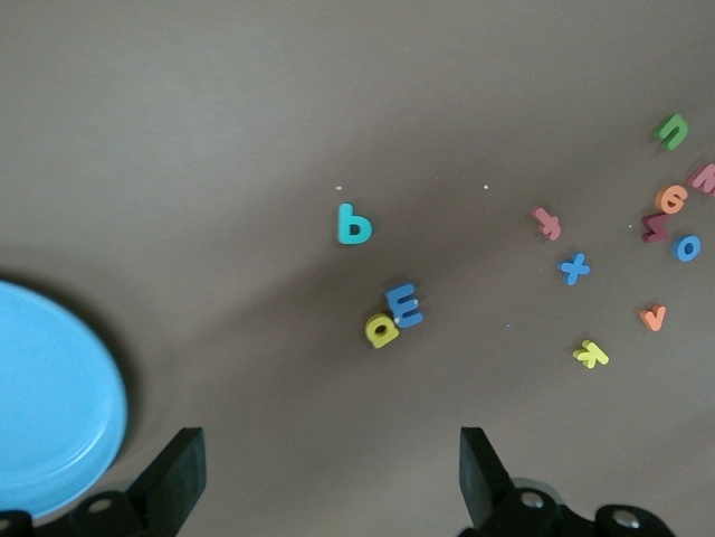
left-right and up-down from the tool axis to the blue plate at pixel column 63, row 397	22 cm to the left, 5 cm down
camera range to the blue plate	33 cm
